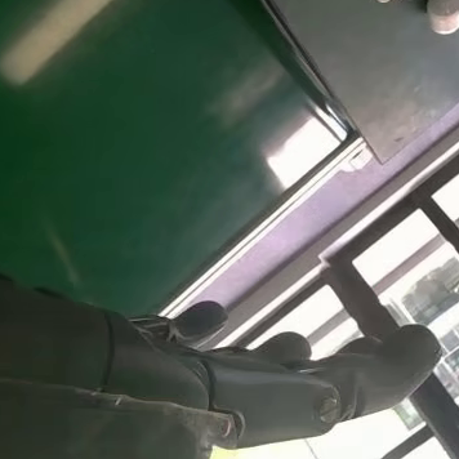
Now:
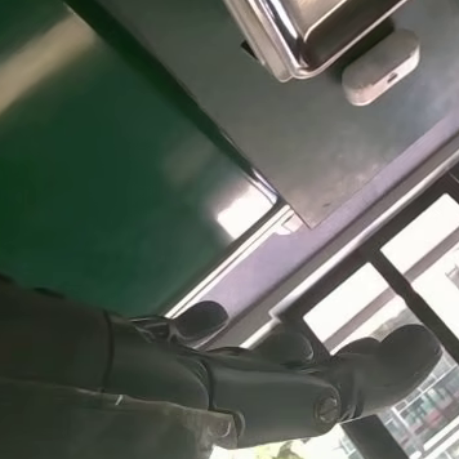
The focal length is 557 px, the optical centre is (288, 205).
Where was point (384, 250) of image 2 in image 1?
[436, 197]
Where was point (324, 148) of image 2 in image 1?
[403, 80]
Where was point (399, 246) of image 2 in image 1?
[450, 193]
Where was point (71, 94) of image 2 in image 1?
[167, 19]
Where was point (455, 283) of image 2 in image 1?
out of view
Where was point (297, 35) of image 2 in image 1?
out of view
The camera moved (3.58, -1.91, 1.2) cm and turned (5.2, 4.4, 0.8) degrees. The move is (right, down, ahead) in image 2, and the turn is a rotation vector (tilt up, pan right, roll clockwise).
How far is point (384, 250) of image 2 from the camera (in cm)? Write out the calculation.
Match in image 1: (436, 197)
Lens distortion: small
Corrected for the turn = (436, 197) rotated by (-5.2, -4.4, -0.8) degrees = (392, 246)
Disparity in x = 392 - 384 = 8 px, too small to triangulate
Depth: about 244.5 cm
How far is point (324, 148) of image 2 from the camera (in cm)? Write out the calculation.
Match in image 1: (403, 80)
Lens distortion: small
Corrected for the turn = (403, 80) rotated by (-5.2, -4.4, -0.8) degrees = (356, 132)
Disparity in x = 356 - 324 = 32 px
Pixels from centre = 356 - 288 = 68 px
Depth = (focal length * move right - pixels from centre * move ahead) / disparity = (557 * 3.58 - 68 * 1.2) / 32 = (1994.06 - 81.6) / 32 = 1912.46 / 32 = 59.8 cm
